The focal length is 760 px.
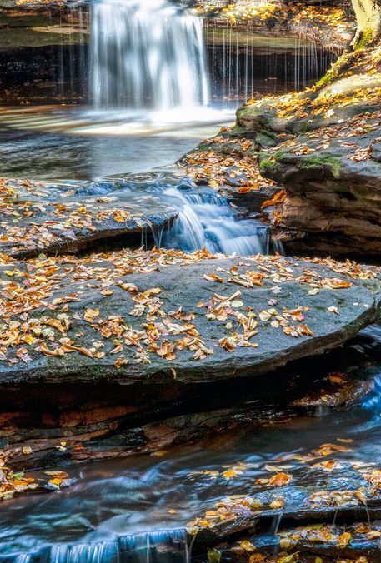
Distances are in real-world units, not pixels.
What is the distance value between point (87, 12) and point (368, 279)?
1098 centimetres

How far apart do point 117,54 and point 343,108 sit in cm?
679

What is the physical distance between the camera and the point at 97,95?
16479mm

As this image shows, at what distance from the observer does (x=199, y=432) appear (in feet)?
20.8

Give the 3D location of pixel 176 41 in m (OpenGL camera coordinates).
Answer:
(-0.30, 5.09, -15.96)

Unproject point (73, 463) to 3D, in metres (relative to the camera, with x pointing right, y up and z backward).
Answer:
(-0.90, -1.40, -5.89)

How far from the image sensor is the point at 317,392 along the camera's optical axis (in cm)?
684

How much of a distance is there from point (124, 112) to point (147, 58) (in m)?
1.27

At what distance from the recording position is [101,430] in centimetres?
617

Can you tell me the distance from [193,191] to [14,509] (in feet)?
20.3

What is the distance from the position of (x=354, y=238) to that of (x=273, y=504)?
4772mm

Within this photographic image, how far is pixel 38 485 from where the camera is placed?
5.59 meters

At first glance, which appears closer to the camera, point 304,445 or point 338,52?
point 304,445

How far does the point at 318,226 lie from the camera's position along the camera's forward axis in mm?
9513

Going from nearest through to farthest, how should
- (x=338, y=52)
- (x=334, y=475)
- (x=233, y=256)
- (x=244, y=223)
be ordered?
(x=334, y=475)
(x=233, y=256)
(x=244, y=223)
(x=338, y=52)

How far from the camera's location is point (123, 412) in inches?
247

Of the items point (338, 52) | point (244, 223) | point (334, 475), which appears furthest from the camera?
point (338, 52)

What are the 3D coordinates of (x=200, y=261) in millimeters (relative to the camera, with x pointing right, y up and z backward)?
(102, 209, -7704)

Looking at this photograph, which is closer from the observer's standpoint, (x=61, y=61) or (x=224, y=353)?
(x=224, y=353)

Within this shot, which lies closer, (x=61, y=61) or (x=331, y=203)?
(x=331, y=203)

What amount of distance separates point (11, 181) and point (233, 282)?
4.72m

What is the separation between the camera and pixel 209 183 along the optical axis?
11.0 m

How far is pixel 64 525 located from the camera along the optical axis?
17.2ft
